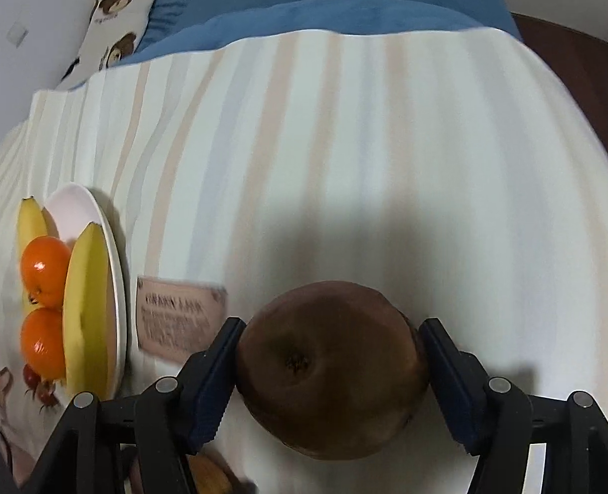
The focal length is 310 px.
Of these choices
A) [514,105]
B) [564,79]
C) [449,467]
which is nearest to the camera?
[449,467]

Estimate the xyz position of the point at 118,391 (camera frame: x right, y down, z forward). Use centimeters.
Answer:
(-12.6, 9.6, 16.2)

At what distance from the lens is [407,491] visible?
9.2cm

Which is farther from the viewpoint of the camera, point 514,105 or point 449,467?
point 514,105

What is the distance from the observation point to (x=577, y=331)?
0.08 m

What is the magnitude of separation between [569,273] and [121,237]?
247 mm

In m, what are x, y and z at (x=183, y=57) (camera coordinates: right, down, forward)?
(-0.103, -0.154, 0.204)

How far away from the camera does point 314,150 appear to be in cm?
15.3

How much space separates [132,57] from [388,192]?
27.5 centimetres

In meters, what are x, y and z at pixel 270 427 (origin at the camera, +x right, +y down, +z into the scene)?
(-0.012, 0.060, 0.090)

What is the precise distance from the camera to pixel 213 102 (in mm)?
185

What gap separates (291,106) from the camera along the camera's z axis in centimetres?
16.6

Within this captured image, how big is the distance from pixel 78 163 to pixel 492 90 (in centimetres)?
32.5

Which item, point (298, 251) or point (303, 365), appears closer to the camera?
point (303, 365)

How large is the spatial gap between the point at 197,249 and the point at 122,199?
0.09 meters

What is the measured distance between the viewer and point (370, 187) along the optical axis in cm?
13.6

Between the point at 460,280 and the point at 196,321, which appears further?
the point at 196,321

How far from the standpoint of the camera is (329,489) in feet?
0.35

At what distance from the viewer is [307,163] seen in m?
0.15

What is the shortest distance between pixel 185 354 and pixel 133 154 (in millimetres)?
151

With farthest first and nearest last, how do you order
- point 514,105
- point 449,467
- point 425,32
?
1. point 425,32
2. point 514,105
3. point 449,467

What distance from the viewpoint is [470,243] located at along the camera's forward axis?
4.30 inches

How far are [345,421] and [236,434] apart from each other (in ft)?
0.25
